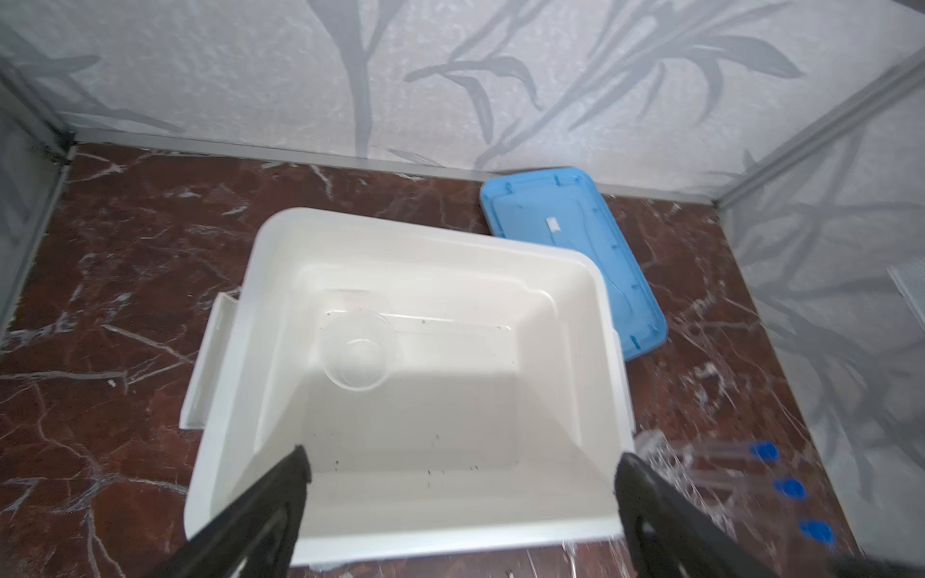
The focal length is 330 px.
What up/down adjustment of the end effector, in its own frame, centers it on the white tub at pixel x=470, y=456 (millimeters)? 269 mm down.
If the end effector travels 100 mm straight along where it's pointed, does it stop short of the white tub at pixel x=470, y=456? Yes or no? Yes.
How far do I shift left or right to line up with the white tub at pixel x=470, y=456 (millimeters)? 16 mm right.
